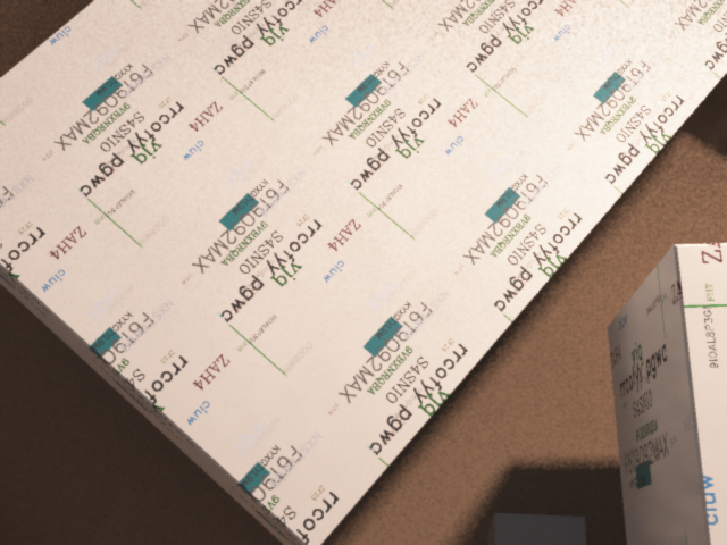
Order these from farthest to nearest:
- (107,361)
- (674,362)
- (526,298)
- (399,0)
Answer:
(399,0)
(526,298)
(107,361)
(674,362)

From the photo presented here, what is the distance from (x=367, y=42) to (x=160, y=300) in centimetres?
12.4

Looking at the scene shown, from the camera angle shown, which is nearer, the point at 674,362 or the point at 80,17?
the point at 674,362

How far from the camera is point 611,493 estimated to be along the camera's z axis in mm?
397

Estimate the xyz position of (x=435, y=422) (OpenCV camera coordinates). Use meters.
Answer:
(0.029, 0.061, 0.412)

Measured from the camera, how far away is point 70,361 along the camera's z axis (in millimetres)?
428

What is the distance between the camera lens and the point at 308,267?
0.350 meters

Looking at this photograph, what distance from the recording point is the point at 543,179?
370 millimetres

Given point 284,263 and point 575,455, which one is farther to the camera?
point 575,455

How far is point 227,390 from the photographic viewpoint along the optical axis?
333 mm

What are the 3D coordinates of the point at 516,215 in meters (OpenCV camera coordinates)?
(0.054, -0.020, 0.365)

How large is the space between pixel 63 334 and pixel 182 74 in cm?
10.2

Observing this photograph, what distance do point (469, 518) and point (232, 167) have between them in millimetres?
162

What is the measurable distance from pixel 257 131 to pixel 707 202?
8.31 inches

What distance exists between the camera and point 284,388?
1.101 feet

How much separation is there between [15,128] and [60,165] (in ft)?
0.069

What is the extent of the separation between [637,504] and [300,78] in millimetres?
189

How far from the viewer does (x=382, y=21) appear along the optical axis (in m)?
0.385

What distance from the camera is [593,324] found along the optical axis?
0.430m

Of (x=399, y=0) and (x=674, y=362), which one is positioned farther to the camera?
(x=399, y=0)

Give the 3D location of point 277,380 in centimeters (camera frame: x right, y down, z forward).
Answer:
(-2.8, 3.6, 33.6)

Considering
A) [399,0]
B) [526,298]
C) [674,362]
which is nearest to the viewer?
[674,362]

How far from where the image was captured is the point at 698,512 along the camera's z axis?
0.871 ft
